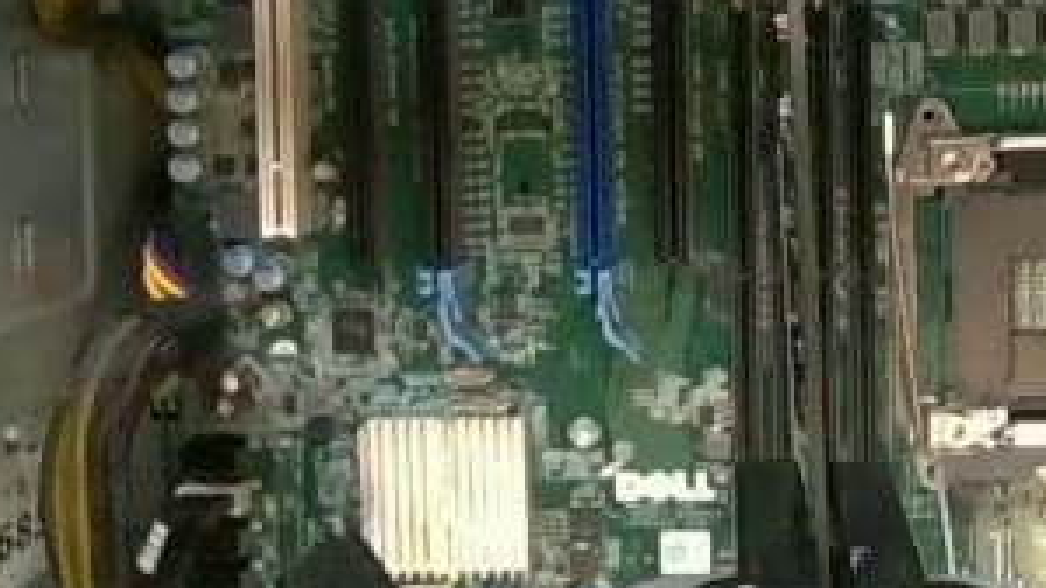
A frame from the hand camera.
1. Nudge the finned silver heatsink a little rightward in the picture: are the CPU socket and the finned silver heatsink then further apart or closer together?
Closer together.
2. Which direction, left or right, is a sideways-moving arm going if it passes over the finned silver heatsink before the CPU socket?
Right.
